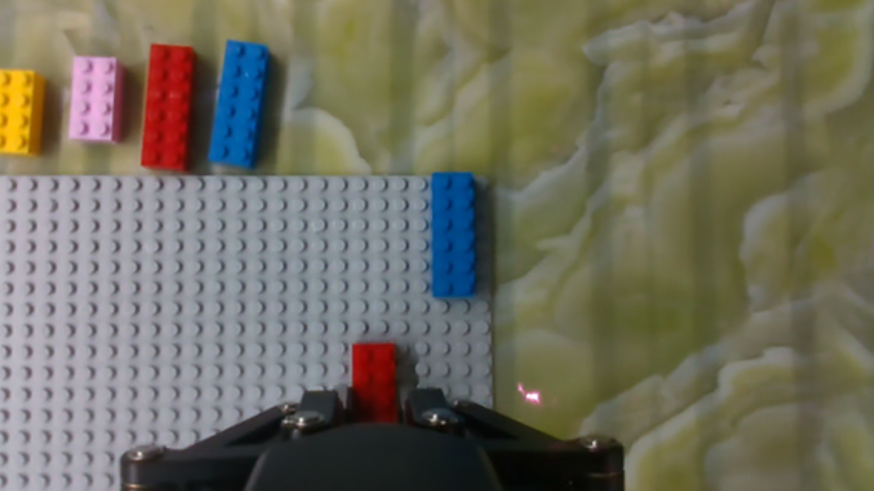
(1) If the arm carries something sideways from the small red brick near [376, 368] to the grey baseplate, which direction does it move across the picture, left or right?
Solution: left
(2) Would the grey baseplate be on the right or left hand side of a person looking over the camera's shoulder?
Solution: left
